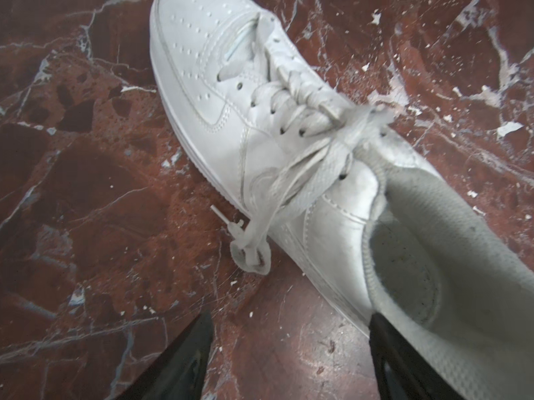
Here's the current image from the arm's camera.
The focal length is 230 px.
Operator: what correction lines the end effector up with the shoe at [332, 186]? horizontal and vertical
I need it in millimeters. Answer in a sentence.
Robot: It needs 19mm right and 49mm up.
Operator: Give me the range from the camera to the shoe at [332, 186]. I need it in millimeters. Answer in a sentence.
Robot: That's 95mm.
